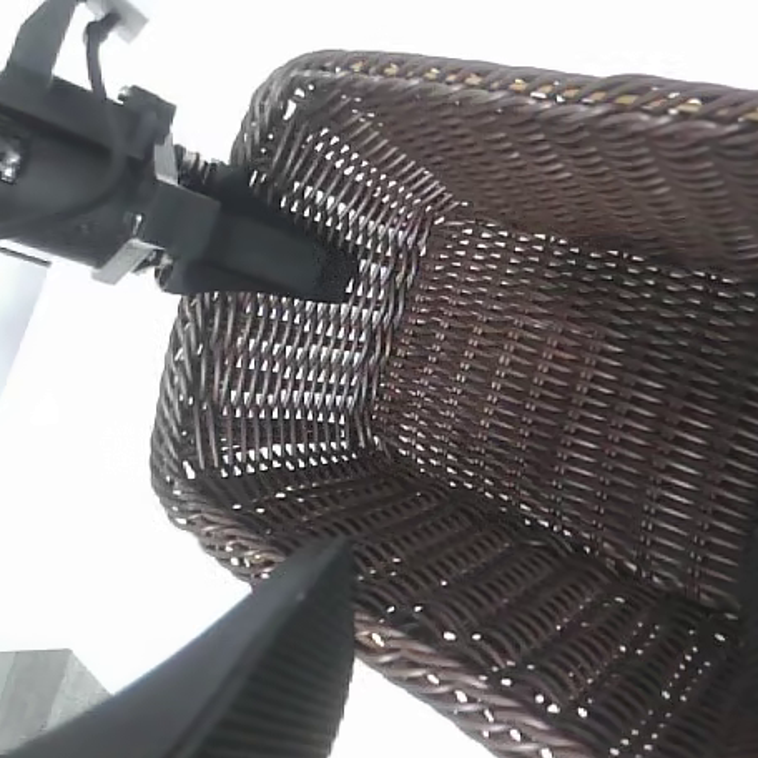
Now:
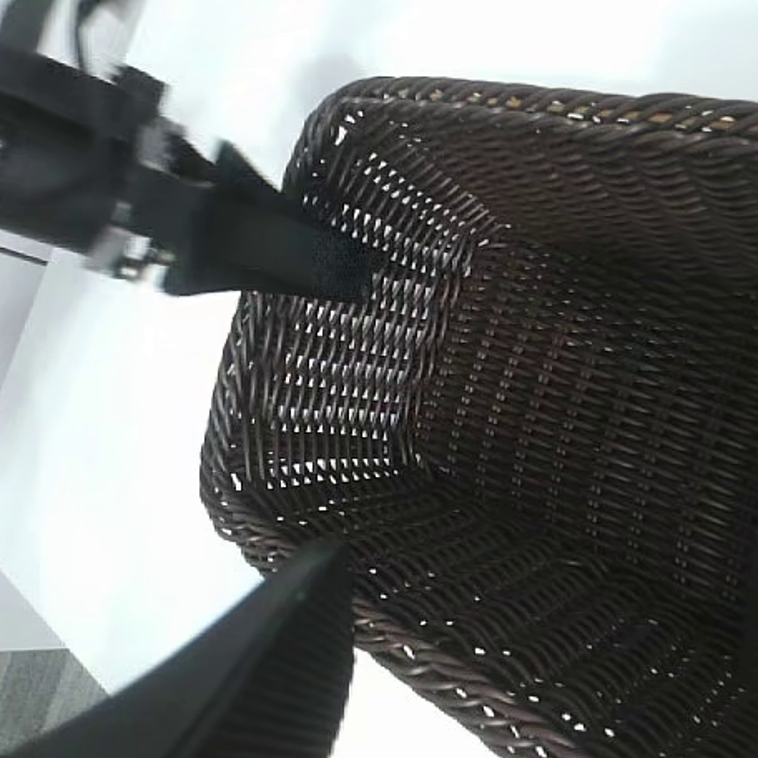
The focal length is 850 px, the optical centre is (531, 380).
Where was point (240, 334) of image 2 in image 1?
[188, 318]
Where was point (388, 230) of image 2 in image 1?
[341, 208]
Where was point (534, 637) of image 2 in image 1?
[503, 620]
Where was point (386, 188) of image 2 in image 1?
[338, 165]
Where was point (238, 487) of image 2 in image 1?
[191, 476]
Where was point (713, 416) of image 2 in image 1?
[675, 395]
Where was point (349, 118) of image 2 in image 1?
[299, 92]
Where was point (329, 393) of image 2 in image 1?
[283, 376]
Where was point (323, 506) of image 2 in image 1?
[280, 493]
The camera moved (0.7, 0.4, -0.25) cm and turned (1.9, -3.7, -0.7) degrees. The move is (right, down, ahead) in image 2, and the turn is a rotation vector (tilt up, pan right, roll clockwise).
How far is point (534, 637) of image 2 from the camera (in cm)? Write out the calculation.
Same point in image 1: (503, 620)
Lens distortion: small
Without the rotation = (503, 620) rotated by (-1.9, 3.7, 0.7) degrees = (555, 651)
Parallax in x = 555 - 534 = 21 px
Pixels from centre = 555 - 531 = 24 px
Depth = (focal length · move right - pixels from centre · move ahead) / parallax = (850 · 0.7 - 24 · (-0.25)) / 21 = (595 - (-6)) / 21 = 601 / 21 = 28.6 cm
